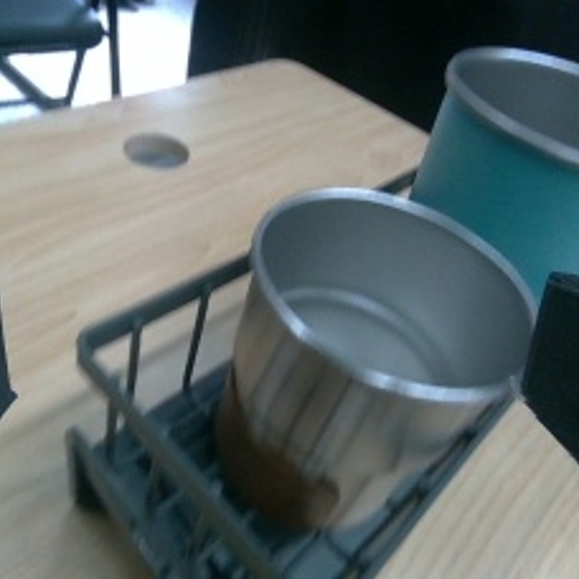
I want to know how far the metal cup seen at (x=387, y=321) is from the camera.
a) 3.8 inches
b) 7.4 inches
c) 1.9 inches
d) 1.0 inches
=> b
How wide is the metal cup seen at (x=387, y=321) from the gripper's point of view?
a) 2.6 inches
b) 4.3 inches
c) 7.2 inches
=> a
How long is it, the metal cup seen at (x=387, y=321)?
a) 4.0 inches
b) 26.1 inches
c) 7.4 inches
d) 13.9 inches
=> a
